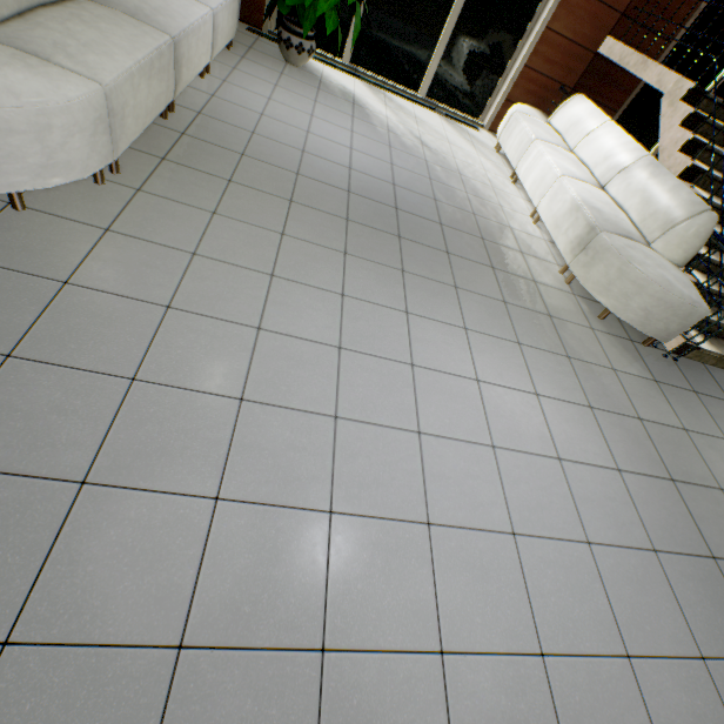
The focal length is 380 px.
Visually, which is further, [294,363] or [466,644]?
[294,363]

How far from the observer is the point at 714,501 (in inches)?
107

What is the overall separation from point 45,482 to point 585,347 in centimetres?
381

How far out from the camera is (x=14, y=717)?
1.08m

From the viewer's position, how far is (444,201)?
4.25 m

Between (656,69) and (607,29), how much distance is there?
164 cm

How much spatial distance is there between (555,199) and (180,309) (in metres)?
4.31

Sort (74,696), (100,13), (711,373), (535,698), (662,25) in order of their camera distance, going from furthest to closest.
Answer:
(662,25)
(711,373)
(100,13)
(535,698)
(74,696)

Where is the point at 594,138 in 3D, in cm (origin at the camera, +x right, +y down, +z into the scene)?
(306, -295, 493)

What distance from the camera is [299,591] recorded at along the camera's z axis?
1.50 meters

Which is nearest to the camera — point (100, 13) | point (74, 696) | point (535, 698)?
point (74, 696)

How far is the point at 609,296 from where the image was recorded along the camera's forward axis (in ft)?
11.9

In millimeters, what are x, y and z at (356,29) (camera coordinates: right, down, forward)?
(-67, -4255, 4794)

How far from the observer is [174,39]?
9.66ft

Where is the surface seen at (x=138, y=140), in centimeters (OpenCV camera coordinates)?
(-176, -174, 295)

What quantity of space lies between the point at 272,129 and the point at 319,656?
433 centimetres

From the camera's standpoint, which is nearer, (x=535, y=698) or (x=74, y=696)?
(x=74, y=696)

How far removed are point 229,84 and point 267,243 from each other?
278cm

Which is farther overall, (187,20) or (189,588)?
(187,20)

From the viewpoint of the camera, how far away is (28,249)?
2012mm

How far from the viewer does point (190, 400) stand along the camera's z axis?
182 centimetres

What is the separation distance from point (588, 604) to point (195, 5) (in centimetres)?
554

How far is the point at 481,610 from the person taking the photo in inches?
66.7
